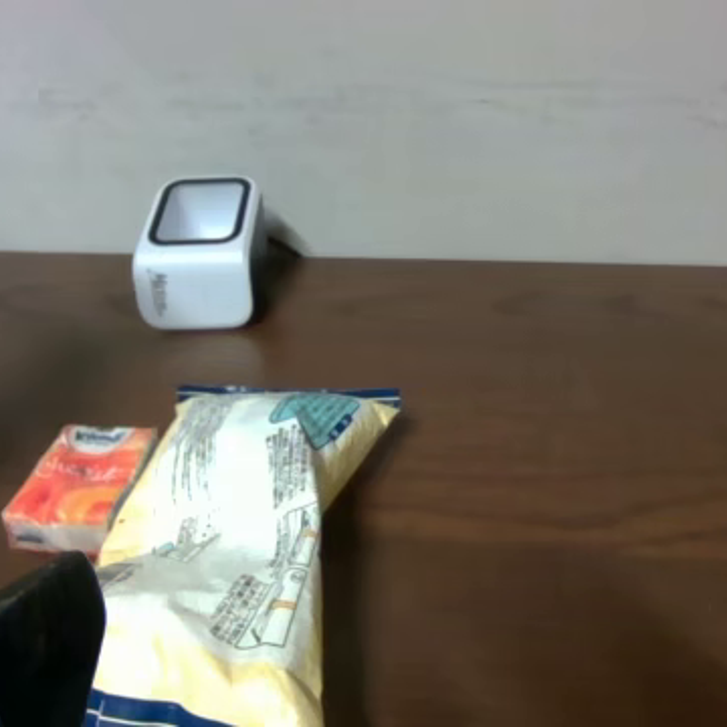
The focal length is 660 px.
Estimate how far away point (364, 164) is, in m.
0.56
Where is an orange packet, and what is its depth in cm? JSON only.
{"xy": [55, 513], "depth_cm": 29.9}
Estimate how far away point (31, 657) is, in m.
0.08
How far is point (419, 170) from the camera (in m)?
0.56
